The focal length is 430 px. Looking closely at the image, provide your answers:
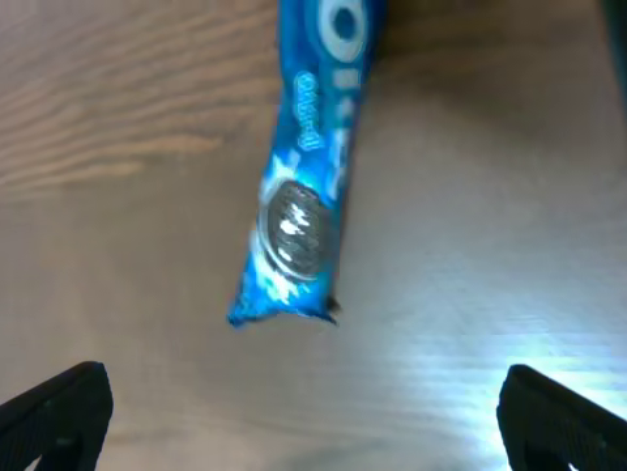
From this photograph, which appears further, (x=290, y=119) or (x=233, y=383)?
(x=233, y=383)

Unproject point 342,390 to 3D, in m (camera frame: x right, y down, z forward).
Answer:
(0.016, 0.087, 0.240)

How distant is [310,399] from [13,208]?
26.5cm

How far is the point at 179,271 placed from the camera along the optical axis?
10.53 inches

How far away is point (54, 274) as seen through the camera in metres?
0.311

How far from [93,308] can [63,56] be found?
0.173 meters

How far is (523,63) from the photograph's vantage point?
182mm

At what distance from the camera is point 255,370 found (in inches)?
10.20

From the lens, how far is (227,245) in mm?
251

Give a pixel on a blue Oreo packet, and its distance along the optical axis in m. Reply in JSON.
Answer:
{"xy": [301, 196], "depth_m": 0.181}

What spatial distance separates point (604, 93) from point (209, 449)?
297mm

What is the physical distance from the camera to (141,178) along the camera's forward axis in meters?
0.266

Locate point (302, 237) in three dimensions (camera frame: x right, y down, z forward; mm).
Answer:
(-5, 1, 187)

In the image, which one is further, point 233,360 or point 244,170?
point 233,360

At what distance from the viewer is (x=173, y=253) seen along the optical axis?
0.267 m

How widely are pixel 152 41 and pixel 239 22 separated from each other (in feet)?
0.197

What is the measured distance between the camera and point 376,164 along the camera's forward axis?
211 millimetres

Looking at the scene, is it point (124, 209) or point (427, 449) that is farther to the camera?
point (124, 209)
